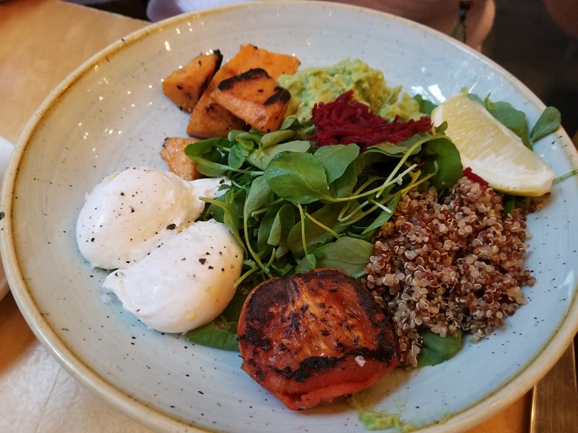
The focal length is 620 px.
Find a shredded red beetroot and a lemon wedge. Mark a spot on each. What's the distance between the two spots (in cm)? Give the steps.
Shredded red beetroot: at (359, 124), depth ~ 31.5 cm
Lemon wedge: at (492, 148), depth ~ 31.7 cm
Offset across the image ~ 7.0 cm
Depth offset = 31.7 - 31.5 = 0.2 cm
Straight-line distance = sqrt(offset across the image**2 + depth offset**2) = sqrt(7.0**2 + 0.2**2) = 7.0 cm
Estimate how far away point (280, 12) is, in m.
0.390
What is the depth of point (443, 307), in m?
0.270
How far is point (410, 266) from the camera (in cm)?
27.1
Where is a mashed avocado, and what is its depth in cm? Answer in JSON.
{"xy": [342, 83], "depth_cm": 34.3}
